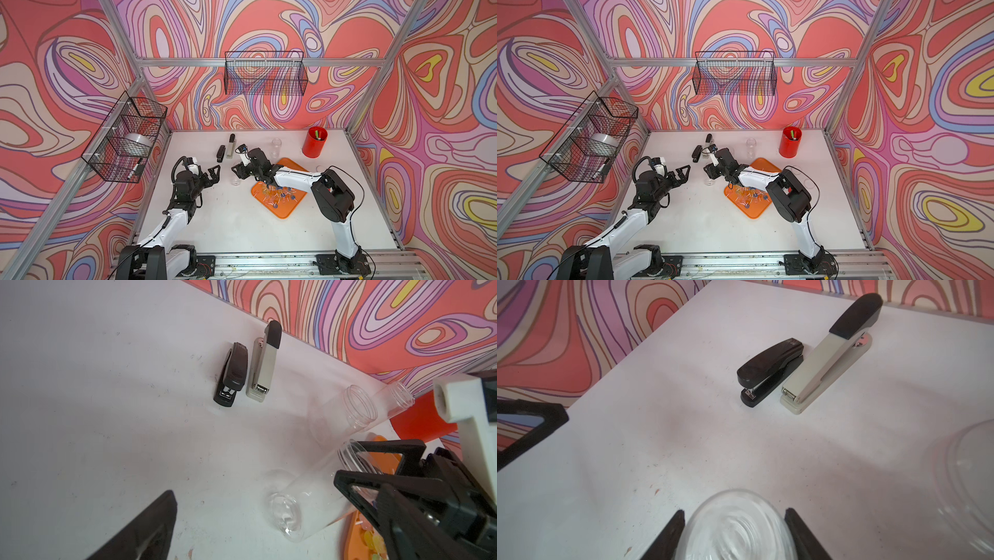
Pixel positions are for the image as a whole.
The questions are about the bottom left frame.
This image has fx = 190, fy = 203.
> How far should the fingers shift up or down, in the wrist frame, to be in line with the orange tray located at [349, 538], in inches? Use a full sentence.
Aligning the fingers with the orange tray located at [349, 538], as seen in the wrist camera, takes a vertical move of 7.9 inches down.
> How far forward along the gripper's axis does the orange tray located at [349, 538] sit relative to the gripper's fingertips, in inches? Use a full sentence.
Ignoring sideways offset, the orange tray located at [349, 538] is ahead of the fingertips along the approach axis by 3.5 inches.
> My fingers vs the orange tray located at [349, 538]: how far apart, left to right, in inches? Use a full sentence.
Laterally, the orange tray located at [349, 538] lies away from the gripper tips by 4.4 inches to the right.
